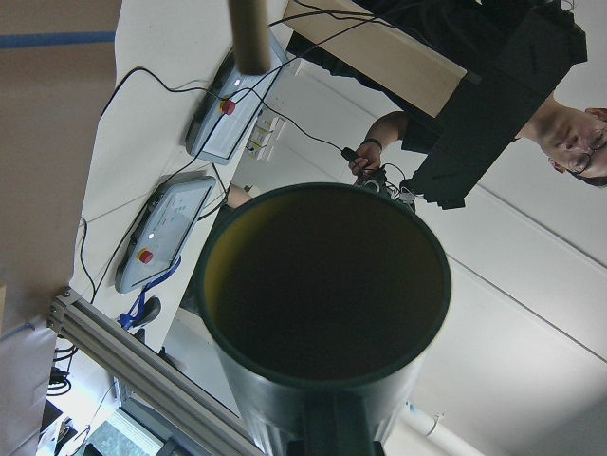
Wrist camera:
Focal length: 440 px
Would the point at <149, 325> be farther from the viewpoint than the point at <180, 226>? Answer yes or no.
yes
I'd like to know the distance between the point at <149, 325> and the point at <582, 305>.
208.5 cm
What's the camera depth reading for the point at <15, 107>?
Roughly 37.3 cm from the viewpoint.
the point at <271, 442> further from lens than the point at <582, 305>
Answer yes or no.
no
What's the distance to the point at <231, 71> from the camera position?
The depth is 84.3 cm.
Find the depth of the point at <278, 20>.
The depth is 90.5 cm.
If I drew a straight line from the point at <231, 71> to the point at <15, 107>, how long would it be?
Approximately 52.1 cm.
